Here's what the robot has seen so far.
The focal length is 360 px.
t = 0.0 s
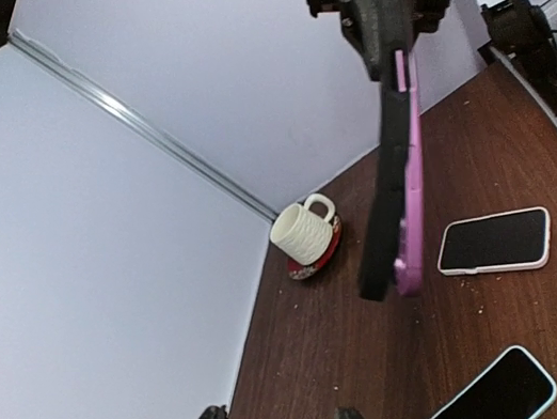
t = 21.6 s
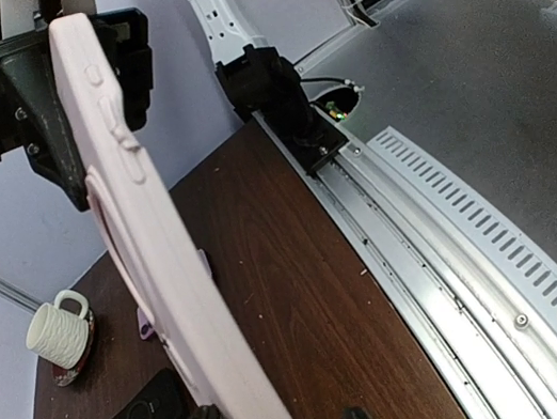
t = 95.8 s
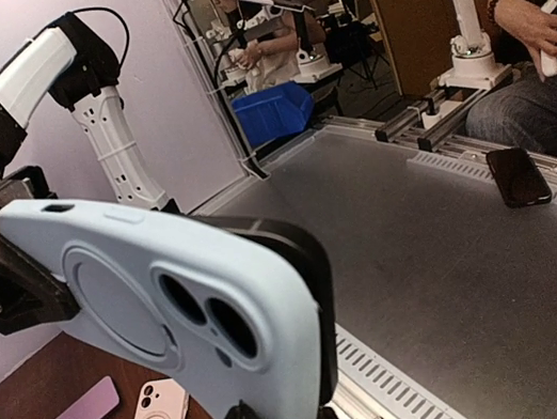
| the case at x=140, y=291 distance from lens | 93 millimetres |
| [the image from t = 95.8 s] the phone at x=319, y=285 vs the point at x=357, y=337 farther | The point at x=357, y=337 |
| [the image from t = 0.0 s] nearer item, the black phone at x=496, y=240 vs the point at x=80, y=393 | The black phone at x=496, y=240 |
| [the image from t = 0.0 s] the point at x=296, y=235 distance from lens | 664 millimetres |
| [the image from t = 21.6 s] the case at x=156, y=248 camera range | 75 millimetres |
